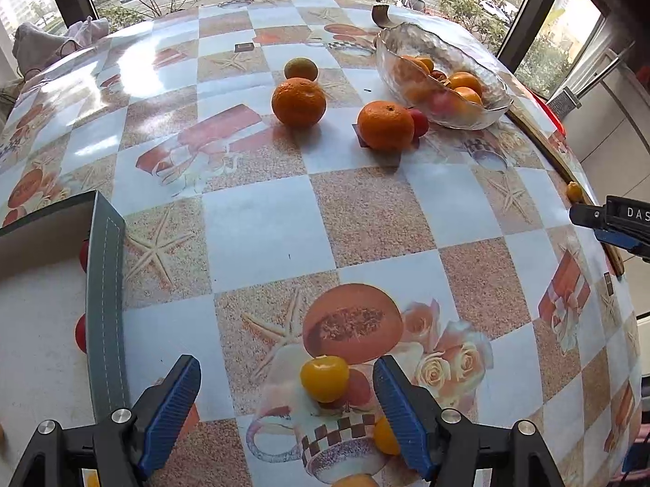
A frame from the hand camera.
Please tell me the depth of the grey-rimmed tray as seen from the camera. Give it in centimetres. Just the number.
12.1
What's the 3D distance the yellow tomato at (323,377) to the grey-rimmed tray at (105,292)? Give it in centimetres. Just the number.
11.3
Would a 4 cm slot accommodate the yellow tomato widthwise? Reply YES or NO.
YES
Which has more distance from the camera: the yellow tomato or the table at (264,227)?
table
